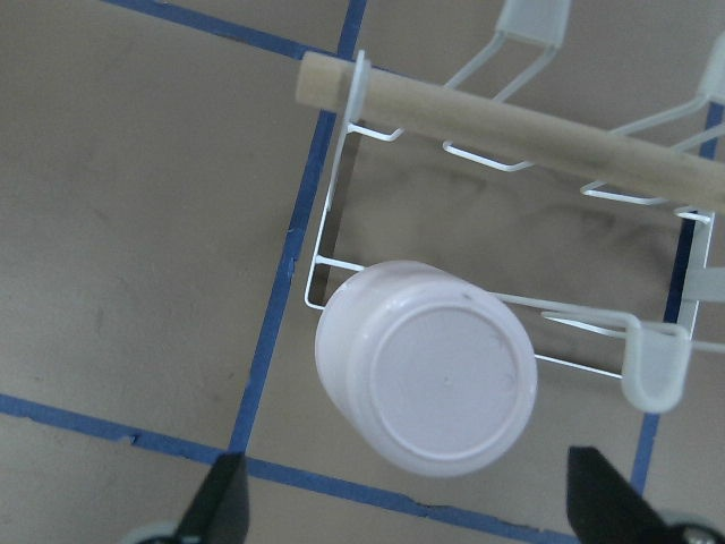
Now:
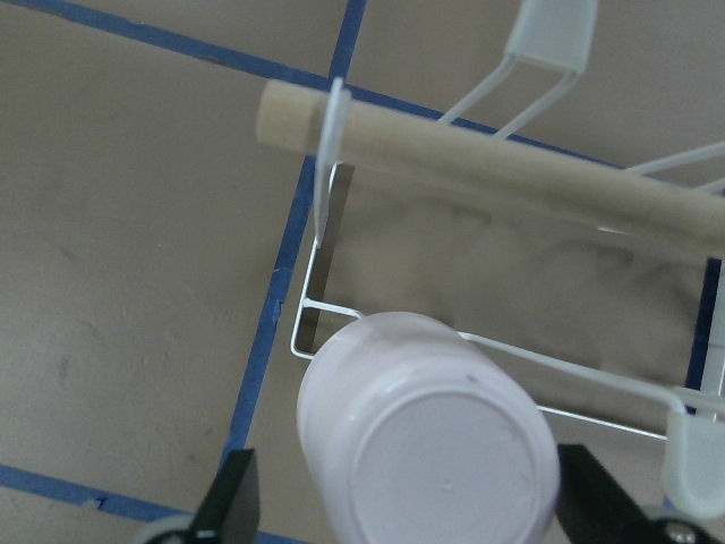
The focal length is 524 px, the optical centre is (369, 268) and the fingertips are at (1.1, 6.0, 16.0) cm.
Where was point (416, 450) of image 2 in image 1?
[422, 353]
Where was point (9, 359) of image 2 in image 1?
[50, 311]
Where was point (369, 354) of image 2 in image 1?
[381, 285]
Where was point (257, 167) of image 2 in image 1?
[272, 135]
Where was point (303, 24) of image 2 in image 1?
[313, 3]
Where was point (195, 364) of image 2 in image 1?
[218, 315]
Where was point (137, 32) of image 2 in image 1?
[160, 10]
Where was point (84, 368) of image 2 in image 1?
[118, 319]
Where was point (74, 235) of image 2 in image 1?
[106, 198]
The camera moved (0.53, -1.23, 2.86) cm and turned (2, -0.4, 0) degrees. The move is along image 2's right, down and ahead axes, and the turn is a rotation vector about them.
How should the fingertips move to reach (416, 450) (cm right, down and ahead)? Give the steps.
Match in image 1: (422, 353)
Lens distortion: small
Corrected for the turn = (422, 353) rotated by (-2, 0.4, 0) degrees = (426, 372)
Shift in y = 372 - 450 = -78 px
Pixels from centre = 372 - 268 = 104 px
Depth = (focal length × move down - pixels from centre × move ahead) / shift = (524 × (-1.23) - 104 × 2.86) / (-78) = (-644.52 - 297.44) / (-78) = -941.96 / (-78) = 12.1 cm
Right of the camera = (x - centre x) × depth / focal length = (416 - 369) × 12.1 / 524 = 1.1 cm
Down from the camera = (y - centre y) × depth / focal length = (450 - 268) × 12.1 / 524 = 4.2 cm
From the fingertips = (right, down, depth) - fingertips = (1.1, 4.2, 12.1) - (1.1, 6.0, 16.0) = (0.0, -1.8, -3.9) cm
Is that point where the fingertips would close? no
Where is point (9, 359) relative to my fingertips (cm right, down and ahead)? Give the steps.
Match in image 1: (50, 311)
Lens distortion: small
Corrected for the turn = (50, 311) rotated by (-2, 0.4, 0) degrees = (54, 329)
Shift in x = 54 - 9 = 45 px
Pixels from centre = 54 - 369 = -315 px
Depth = (focal length × move right - pixels from centre × move ahead) / shift = (524 × 0.53 - (-315) × 2.86) / 45 = (277.72 - (-900.9)) / 45 = 1178.62 / 45 = 26.2 cm
Right of the camera = (x - centre x) × depth / focal length = (9 - 369) × 26.2 / 524 = -18.0 cm
Down from the camera = (y - centre y) × depth / focal length = (359 - 268) × 26.2 / 524 = 4.5 cm
From the fingertips = (right, down, depth) - fingertips = (-18.0, 4.5, 26.2) - (1.1, 6.0, 16.0) = (-19.1, -1.5, 10.2) cm
Is that point where the fingertips would close? no
